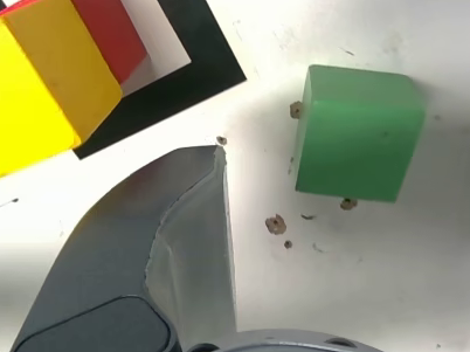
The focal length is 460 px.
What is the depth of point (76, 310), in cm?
7.4
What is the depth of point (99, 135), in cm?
22.7
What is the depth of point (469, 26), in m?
0.177
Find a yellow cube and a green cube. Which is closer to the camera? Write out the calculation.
Yellow cube: pixel (25, 89), depth ≈ 12.8 cm
Green cube: pixel (361, 116), depth ≈ 16.1 cm
Comparison: 12.8 < 16.1
Closer to the camera: yellow cube
